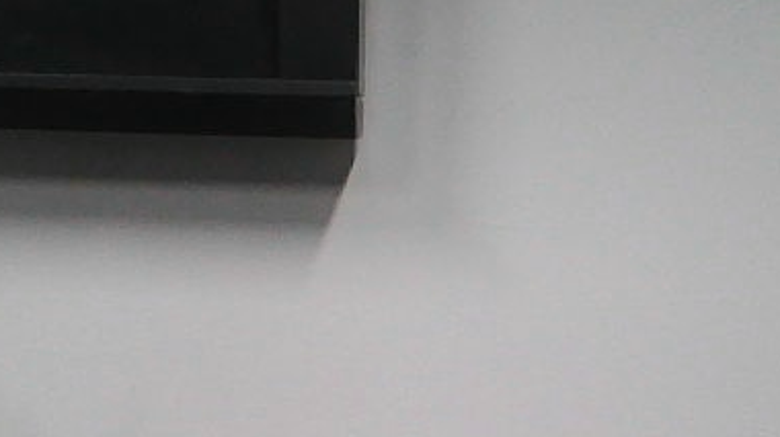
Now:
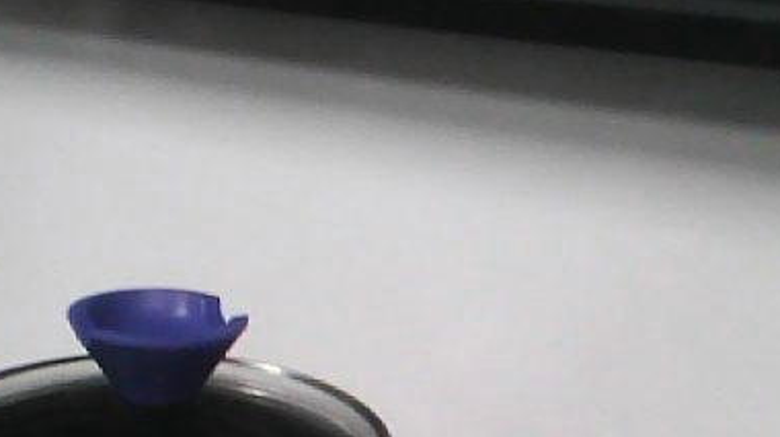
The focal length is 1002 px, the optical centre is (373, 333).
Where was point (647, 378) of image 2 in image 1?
[180, 433]
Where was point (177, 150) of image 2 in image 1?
out of view
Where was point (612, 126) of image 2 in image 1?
[95, 197]
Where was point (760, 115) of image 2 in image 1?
[227, 173]
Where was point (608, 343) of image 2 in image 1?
[137, 407]
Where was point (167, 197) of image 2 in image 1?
out of view
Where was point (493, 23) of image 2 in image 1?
out of view
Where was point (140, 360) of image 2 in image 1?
out of view
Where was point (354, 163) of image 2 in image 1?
out of view
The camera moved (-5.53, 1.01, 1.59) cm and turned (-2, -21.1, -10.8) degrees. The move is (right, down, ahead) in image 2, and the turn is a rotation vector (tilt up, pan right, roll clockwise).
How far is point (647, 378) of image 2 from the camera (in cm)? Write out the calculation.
Match in image 1: (180, 433)
Lens distortion: small
With the camera's turn undone = (180, 433) rotated by (2, 21.1, 10.8) degrees = (539, 394)
Parallax in x = 539 - 647 = -108 px
Pixels from centre = 539 - 373 = 166 px
Depth = (focal length · move right - pixels from centre · move ahead) / parallax = (1002 · (-5.53) - 166 · 1.59) / (-108) = (-5541.06 - 263.94) / (-108) = -5805 / (-108) = 53.8 cm
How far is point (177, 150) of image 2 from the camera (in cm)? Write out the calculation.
Match in image 1: out of view, so can't triangulate
Depth by eye ≈ 64.4 cm
